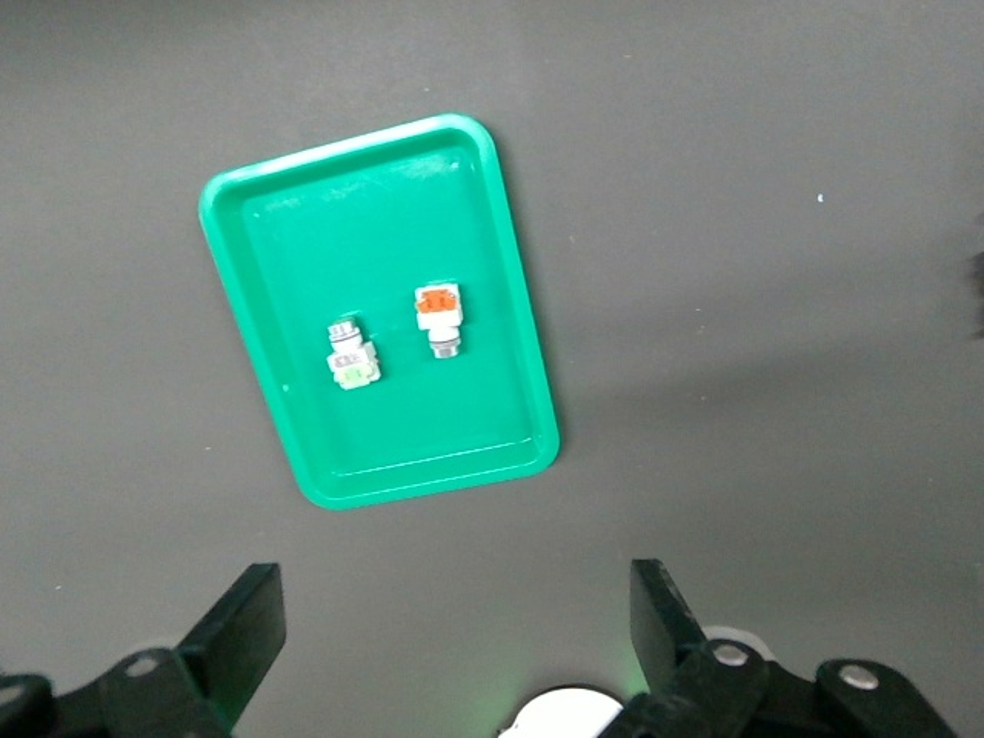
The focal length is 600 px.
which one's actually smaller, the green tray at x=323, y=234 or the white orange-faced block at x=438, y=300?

white orange-faced block

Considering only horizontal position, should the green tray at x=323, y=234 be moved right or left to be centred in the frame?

right

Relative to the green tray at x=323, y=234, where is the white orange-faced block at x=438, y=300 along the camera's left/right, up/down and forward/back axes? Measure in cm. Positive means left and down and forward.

[-10.6, 6.2, -1.5]

